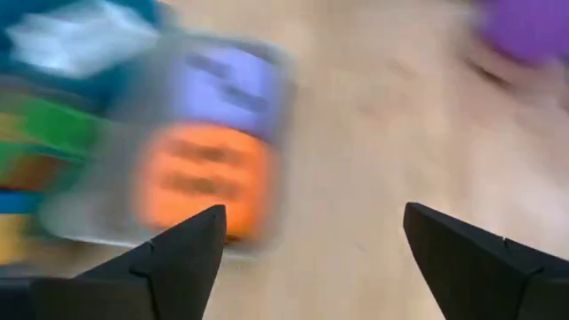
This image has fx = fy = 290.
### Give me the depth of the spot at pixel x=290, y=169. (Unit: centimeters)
30cm

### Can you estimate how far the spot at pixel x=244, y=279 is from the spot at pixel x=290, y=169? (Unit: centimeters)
12cm

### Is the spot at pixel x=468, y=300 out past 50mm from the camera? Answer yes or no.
Yes

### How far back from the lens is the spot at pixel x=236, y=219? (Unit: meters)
0.19m

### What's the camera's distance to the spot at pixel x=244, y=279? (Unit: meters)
0.25m

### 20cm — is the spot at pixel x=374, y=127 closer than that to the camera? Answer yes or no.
No

